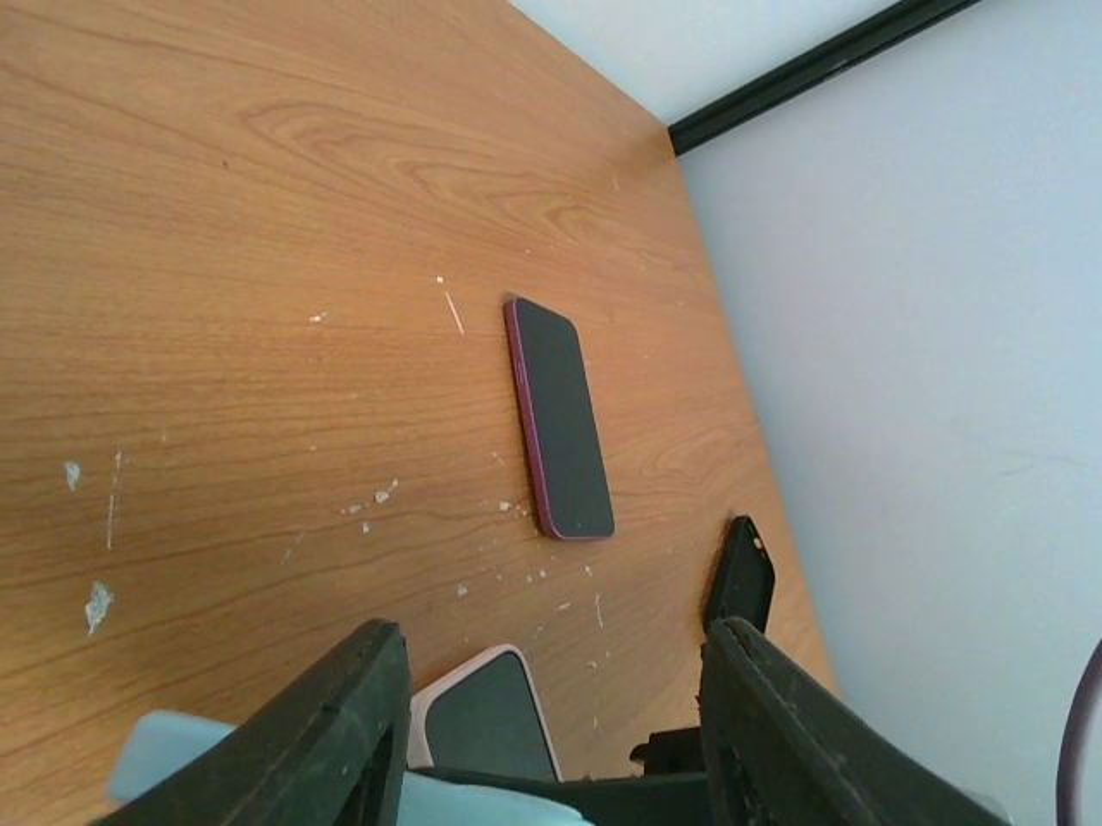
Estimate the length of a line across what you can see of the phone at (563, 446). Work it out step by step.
Physical size ≈ 14.4 cm
Edges: (540, 306), (579, 537)
Size in pixels = sqrt((579 - 540)^2 + (537 - 306)^2) = 234 px
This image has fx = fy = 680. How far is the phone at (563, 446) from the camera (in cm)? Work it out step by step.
Depth = focal length * physical size / size in pixels = 680 * 14.4 / 234 = 41.8 cm
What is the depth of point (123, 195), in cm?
22.8
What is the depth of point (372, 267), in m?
0.32
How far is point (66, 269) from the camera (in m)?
0.21
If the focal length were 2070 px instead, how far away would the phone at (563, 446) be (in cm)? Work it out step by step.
Depth = focal length * physical size / size in pixels = 2070 * 14.4 / 234 = 127.4 cm
